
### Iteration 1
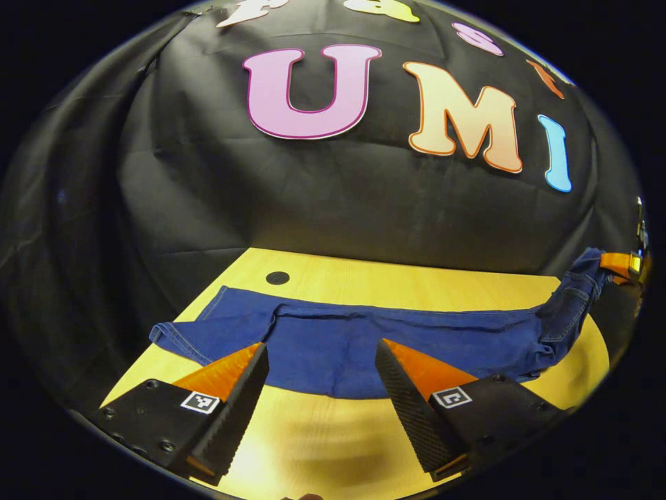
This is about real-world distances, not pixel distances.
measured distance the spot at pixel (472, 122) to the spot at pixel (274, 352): 661 millimeters

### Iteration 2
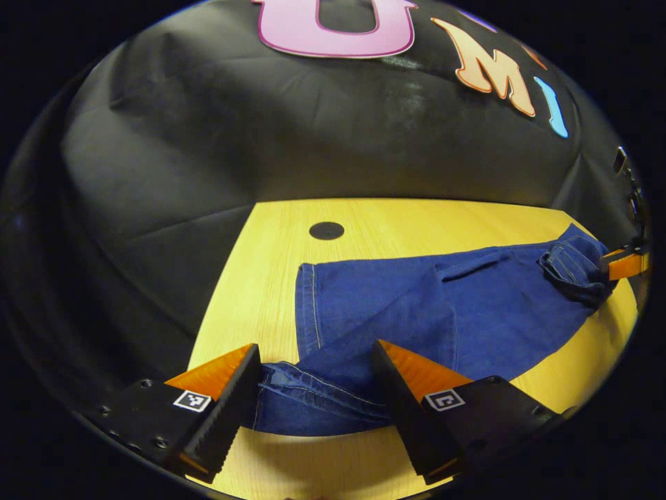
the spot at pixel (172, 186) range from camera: 363 millimeters
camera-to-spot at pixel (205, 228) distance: 447 millimeters

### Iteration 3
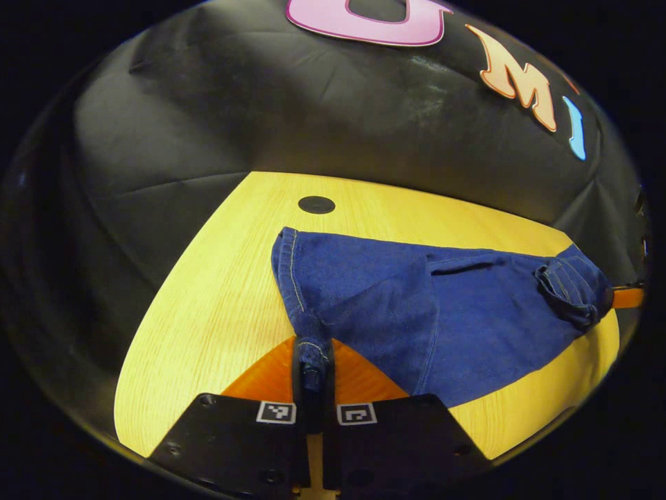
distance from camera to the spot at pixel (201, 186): 407 millimeters

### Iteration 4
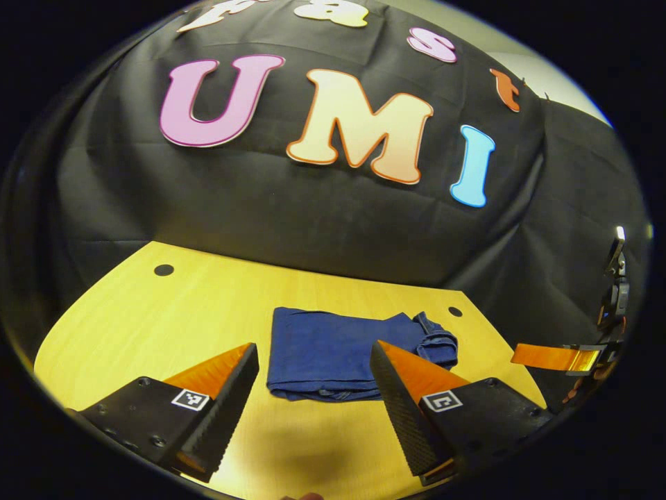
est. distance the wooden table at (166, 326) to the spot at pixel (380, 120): 674 millimeters
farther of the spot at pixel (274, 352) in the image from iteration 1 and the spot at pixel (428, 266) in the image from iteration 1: the spot at pixel (428, 266) in the image from iteration 1
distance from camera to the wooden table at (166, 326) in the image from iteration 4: 310 millimeters
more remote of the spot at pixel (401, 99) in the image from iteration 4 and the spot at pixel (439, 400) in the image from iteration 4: the spot at pixel (401, 99) in the image from iteration 4
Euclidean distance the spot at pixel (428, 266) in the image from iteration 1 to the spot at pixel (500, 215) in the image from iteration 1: 269 millimeters
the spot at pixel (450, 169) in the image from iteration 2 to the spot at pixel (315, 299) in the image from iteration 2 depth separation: 202 millimeters
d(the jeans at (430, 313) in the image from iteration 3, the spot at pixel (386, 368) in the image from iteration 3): 70 millimeters
